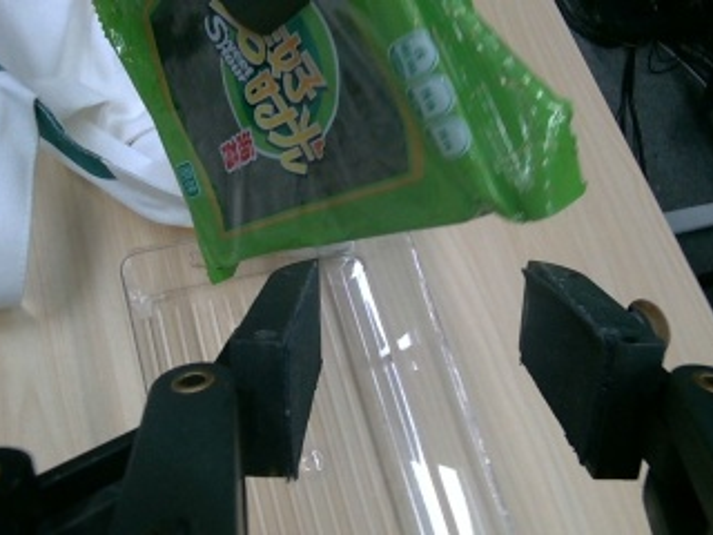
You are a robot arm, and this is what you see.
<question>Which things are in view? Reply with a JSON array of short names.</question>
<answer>["green snack packet", "clear plastic tray", "white cloth with dark green stripe", "light wooden table", "black gripper fingers", "dark cables"]</answer>
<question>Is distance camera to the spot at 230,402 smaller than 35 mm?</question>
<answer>No</answer>
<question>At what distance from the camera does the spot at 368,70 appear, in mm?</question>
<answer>118 mm</answer>
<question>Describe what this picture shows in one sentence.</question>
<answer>A green snack packet and a clear ribbed plastic tray are on or above a light wooden table beside a white cloth, with black gripper fingers in the foreground.</answer>
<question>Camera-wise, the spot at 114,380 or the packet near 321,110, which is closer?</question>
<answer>The packet near 321,110</answer>
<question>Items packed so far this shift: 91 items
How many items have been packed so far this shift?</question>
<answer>91 items</answer>
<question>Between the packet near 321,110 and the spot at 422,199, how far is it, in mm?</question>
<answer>38 mm</answer>
